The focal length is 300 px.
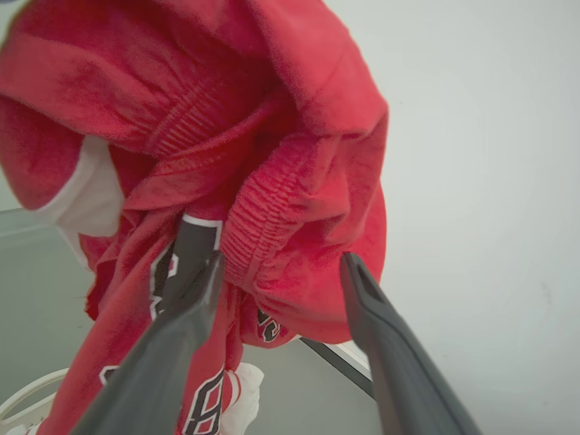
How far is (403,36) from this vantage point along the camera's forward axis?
1.770 feet

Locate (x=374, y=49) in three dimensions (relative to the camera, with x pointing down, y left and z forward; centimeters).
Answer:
(-31.3, -15.6, 56.9)

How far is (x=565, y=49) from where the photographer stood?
1.387ft

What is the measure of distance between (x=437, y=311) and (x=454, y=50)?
477 millimetres

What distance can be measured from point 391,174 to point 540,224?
0.847 feet

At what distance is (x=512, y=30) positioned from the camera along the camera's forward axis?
45.4cm

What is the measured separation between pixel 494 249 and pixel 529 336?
172 mm

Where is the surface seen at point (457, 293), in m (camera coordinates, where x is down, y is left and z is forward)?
(0.147, -0.324, 0.559)

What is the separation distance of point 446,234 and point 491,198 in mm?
95

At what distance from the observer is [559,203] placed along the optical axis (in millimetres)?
454

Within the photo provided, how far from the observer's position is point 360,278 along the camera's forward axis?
91 mm

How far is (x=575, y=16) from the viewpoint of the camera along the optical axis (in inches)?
16.11

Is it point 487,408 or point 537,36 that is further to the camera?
point 487,408

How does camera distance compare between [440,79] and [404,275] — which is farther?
[404,275]

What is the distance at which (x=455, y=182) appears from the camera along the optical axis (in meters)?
0.53

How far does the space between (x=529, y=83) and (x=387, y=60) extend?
231mm

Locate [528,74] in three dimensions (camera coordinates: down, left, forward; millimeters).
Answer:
(-218, -363, 452)

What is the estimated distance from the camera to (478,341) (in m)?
0.55

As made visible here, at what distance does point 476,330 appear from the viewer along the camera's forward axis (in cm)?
54.9

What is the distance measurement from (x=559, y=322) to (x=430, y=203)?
295 millimetres
